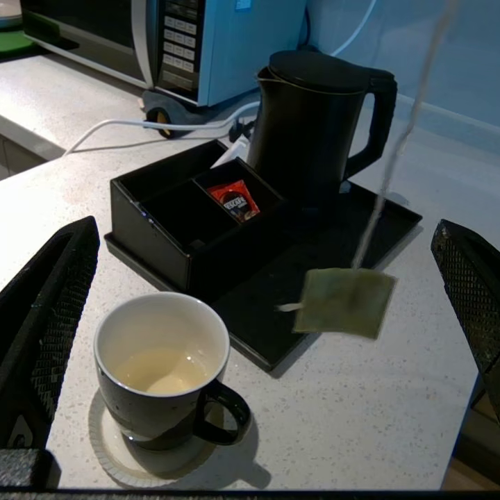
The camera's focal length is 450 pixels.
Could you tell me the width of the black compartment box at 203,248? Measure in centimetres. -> around 16.7 cm
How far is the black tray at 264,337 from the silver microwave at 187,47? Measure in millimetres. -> around 510 mm
